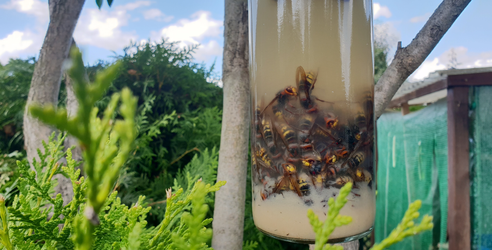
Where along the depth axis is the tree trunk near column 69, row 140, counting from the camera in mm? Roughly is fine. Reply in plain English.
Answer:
From the viewpoint of this photo, the tree trunk near column 69, row 140 is 469 millimeters away.
